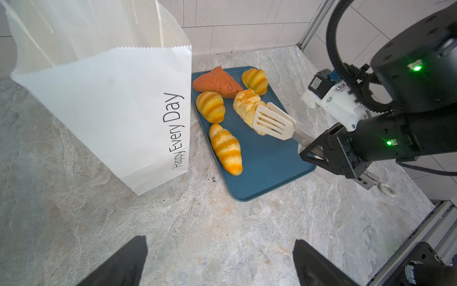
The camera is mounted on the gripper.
If I wanted my jaws lined up with the white paper bag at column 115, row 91, how far would I slide sideways? left: 0.083 meters
Are my finger tips less than 0.2 meters off from the croissant at column 224, row 143? Return a boolean. false
How far apart are the fingertips and the dark teal tray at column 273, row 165? approximately 0.356 meters
How should the TCP move vertically in its camera image, up or down, to point straight at the white paper bag? up
